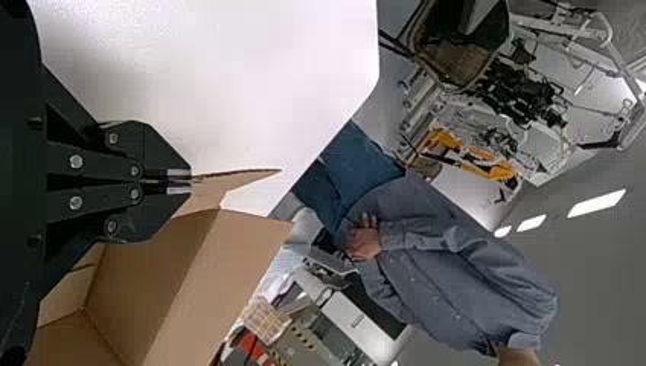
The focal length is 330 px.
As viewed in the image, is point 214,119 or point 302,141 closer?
point 214,119

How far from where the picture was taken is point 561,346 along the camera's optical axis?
10.445 feet

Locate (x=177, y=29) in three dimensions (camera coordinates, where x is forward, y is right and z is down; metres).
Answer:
(0.271, -0.121, -0.126)

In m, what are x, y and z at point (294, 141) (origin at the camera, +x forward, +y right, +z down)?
(0.527, -0.046, -0.065)

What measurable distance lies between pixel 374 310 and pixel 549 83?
26.406 feet

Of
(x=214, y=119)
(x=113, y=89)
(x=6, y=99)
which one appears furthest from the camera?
(x=214, y=119)

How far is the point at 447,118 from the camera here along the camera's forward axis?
15.658 ft

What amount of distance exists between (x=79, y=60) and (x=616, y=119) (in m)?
3.019

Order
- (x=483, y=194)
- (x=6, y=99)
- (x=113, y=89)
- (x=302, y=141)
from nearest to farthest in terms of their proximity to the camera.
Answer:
(x=6, y=99) → (x=113, y=89) → (x=302, y=141) → (x=483, y=194)

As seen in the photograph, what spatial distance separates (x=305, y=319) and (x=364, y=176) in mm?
8546

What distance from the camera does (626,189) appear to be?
4186mm

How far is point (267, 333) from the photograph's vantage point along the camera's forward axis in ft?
4.114

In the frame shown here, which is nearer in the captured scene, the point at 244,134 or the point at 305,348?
the point at 244,134

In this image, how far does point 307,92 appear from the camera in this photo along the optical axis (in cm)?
46.8

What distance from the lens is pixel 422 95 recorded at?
13.020ft

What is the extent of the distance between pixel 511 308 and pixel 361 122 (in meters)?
2.592

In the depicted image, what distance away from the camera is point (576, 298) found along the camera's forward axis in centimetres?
350.5

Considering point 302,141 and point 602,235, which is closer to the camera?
point 302,141

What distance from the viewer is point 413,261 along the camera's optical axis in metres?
1.016

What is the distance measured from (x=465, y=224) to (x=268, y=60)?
0.782m

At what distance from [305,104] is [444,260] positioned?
0.723 meters

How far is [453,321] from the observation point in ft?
3.381

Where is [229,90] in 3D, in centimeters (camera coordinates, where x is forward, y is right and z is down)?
(35.5, -10.1, -9.8)
